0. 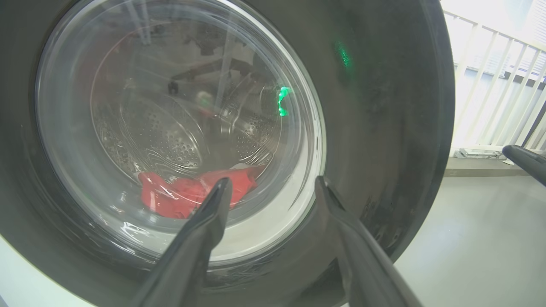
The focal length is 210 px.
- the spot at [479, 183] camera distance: 4.8 feet
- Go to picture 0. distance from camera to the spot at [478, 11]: 3.7 feet
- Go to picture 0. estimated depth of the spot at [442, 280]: 2.2 feet
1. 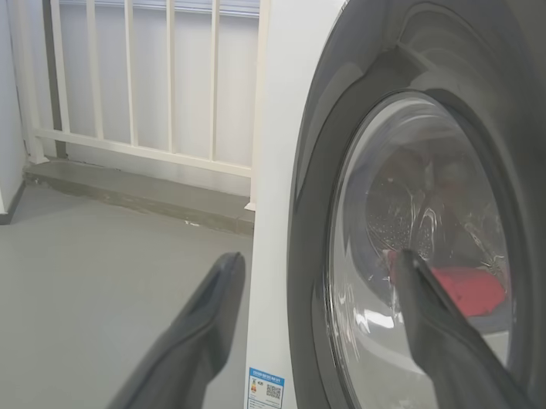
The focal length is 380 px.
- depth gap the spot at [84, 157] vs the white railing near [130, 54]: 0.8 feet
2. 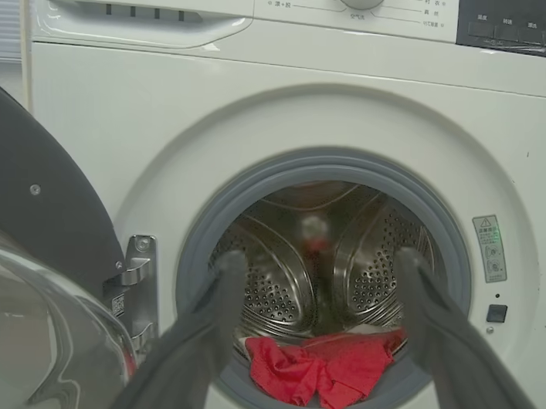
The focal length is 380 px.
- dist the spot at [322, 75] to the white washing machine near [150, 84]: 0.5 feet
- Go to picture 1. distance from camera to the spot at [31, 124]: 5.6 feet
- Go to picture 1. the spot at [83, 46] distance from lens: 5.4 feet
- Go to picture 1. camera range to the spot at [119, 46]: 5.2 feet
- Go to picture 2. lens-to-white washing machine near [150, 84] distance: 1.2 feet
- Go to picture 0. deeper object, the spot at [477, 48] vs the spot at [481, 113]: the spot at [481, 113]
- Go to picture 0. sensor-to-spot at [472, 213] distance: 3.5 feet
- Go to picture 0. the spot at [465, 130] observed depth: 4.9 feet
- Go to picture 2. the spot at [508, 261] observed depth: 1.2 feet
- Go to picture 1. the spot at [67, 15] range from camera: 5.3 feet
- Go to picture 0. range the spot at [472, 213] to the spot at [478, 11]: 3.9 feet
